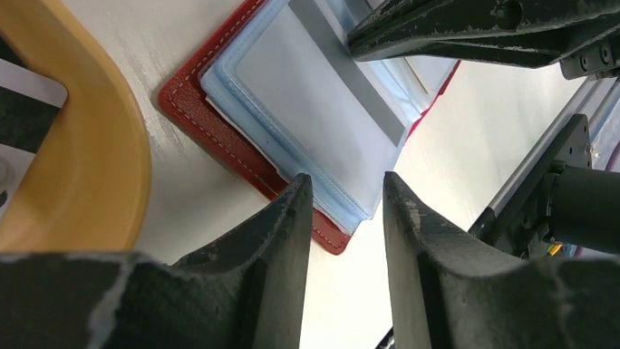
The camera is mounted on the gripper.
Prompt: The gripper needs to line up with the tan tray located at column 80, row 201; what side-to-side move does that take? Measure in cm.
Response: left: 6.9cm

